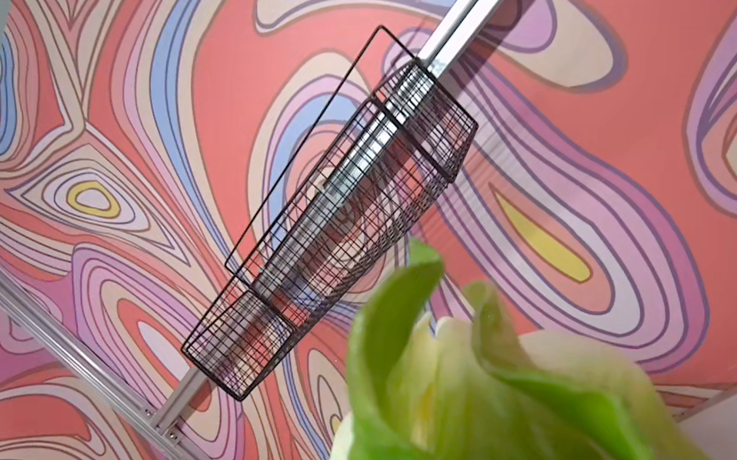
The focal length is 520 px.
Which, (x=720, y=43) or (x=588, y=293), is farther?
(x=588, y=293)

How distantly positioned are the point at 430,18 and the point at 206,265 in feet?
1.484

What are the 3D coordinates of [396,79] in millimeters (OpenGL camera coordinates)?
(30, 145, -580)

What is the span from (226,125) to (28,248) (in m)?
0.482

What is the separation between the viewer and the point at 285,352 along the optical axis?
64.2cm

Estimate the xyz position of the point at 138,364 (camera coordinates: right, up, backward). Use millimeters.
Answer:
(-414, -228, -917)

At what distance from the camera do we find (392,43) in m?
0.583

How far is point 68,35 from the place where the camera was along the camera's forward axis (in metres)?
0.734

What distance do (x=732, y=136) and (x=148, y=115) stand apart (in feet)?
2.237

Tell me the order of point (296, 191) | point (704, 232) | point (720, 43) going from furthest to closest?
point (296, 191) → point (704, 232) → point (720, 43)

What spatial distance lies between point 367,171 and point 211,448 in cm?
63.7

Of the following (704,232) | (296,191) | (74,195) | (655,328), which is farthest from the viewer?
(74,195)

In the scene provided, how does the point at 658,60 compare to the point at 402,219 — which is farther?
the point at 402,219

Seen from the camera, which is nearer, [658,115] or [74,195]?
[658,115]

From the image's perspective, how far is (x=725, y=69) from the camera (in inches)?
18.81

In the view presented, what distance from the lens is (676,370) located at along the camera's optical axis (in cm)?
57.6

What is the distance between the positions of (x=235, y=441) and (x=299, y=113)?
0.581m

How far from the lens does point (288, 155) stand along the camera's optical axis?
2.206 ft

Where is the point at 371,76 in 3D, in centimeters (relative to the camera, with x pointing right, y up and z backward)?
(0.3, 15.3, -60.3)

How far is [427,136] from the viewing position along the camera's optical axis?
0.567m

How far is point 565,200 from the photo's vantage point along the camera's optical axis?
56.9 centimetres

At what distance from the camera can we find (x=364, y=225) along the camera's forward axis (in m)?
0.654

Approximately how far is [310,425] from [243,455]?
7.01 inches
